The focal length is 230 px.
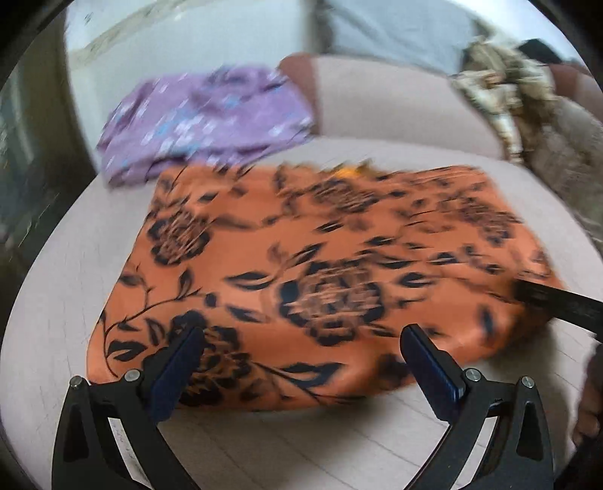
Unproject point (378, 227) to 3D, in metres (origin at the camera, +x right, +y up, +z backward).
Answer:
(0.071, 0.029, -0.202)

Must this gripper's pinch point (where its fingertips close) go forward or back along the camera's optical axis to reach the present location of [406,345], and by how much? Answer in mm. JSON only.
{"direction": "back", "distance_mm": 30}

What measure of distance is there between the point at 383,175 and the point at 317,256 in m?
0.169

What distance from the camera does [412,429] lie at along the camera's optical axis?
0.108 meters

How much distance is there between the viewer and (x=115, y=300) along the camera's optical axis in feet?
0.473

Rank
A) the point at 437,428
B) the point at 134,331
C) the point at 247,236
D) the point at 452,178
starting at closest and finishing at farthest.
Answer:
the point at 437,428 < the point at 134,331 < the point at 247,236 < the point at 452,178

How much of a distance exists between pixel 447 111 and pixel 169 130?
654 millimetres

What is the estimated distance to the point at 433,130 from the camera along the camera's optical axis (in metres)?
0.463

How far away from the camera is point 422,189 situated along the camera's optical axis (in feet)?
0.804

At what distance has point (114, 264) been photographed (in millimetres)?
217

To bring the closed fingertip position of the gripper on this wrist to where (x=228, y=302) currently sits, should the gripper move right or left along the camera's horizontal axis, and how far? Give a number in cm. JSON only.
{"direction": "left", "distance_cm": 5.0}

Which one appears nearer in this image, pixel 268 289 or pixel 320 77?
pixel 268 289

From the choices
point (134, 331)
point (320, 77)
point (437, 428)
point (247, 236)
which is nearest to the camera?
point (437, 428)

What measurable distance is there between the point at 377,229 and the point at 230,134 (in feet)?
1.018

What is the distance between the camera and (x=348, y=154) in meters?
0.392

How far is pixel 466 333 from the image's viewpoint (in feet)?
0.389

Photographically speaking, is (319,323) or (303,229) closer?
(319,323)

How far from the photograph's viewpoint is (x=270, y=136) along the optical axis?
15.15 inches

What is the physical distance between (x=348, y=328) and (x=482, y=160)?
0.626 metres

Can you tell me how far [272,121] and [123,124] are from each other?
48.1 centimetres

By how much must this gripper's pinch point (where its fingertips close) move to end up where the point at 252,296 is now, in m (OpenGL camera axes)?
(-0.034, 0.009, -0.030)

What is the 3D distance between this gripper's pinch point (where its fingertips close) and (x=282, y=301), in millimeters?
33

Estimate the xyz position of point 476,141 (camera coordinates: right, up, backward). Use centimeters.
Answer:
(51.4, 34.4, -46.3)

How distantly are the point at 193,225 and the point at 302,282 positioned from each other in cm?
12.6

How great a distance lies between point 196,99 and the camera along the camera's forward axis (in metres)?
0.380

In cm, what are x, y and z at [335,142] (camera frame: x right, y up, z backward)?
(7.6, 24.9, -44.5)

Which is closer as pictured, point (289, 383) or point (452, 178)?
point (289, 383)
